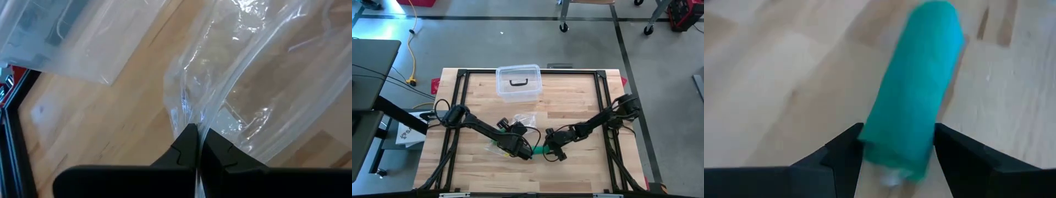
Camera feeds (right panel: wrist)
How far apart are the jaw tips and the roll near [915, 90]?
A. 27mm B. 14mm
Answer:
A.
